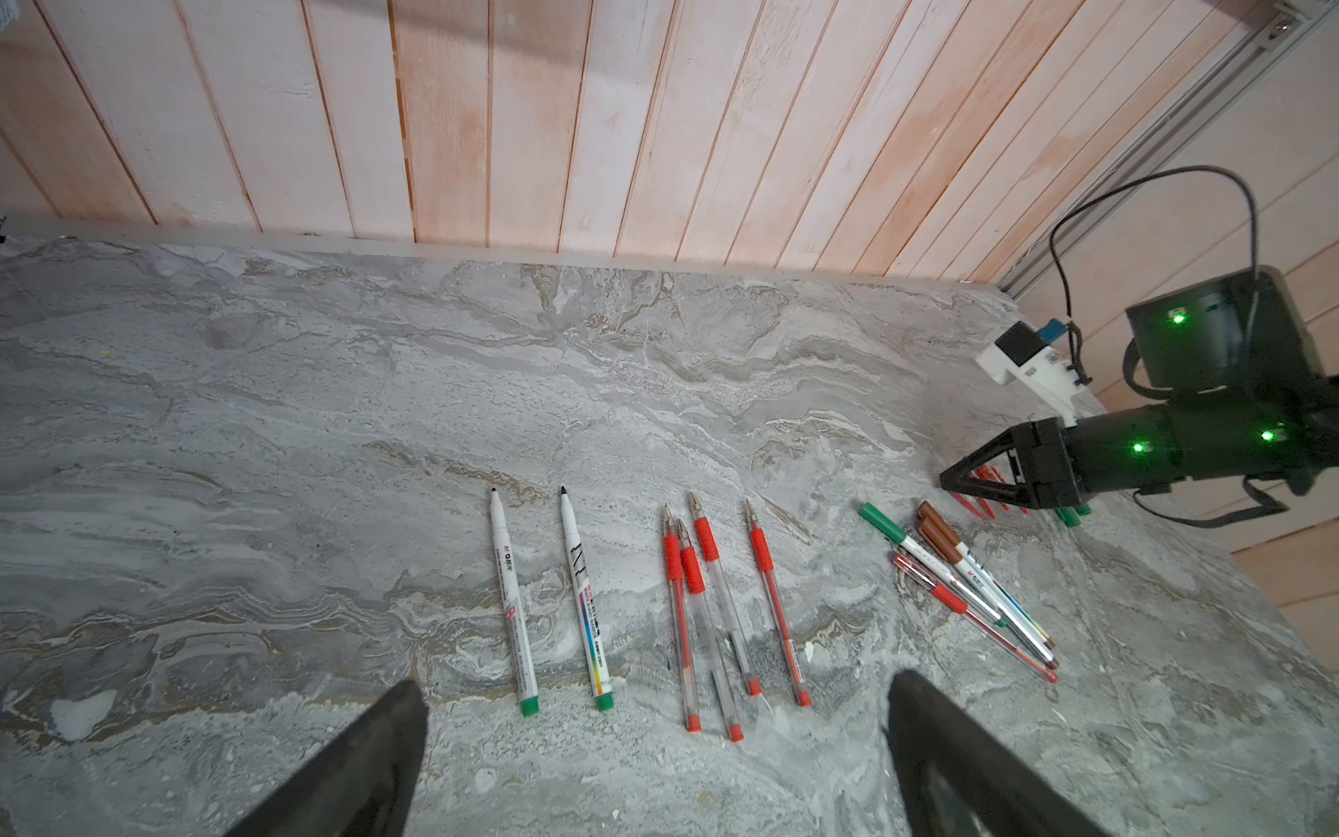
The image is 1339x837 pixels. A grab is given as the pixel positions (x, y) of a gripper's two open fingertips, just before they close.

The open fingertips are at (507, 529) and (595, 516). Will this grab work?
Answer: No

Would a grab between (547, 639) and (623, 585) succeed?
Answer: Yes

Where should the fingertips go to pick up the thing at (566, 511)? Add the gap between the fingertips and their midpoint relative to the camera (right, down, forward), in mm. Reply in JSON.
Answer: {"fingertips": [[535, 603], [627, 588]], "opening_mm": 60, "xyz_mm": [-47, 99, 302]}

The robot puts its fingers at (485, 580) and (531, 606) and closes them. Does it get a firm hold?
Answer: No

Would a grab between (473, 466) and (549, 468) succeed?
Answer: No

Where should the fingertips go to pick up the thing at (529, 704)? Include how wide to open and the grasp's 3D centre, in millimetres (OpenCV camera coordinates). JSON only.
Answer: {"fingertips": [[481, 600], [534, 586]], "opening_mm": 32, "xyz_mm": [-91, 93, 290]}

